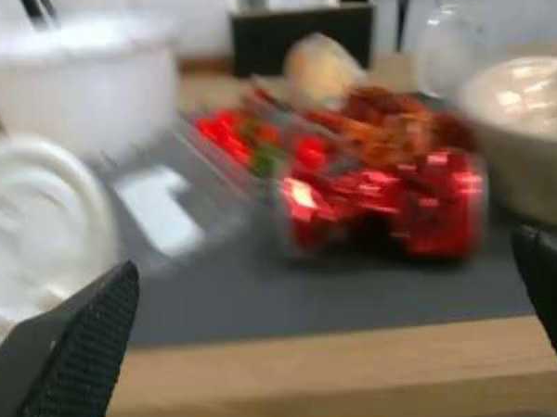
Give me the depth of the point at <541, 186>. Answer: 11.8 in
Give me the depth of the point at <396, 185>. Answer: 10.8 in
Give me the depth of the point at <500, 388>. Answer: 8.5 in
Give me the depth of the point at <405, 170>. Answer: 10.9 in
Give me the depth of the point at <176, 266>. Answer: 11.9 in
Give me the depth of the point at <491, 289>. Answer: 10.4 in
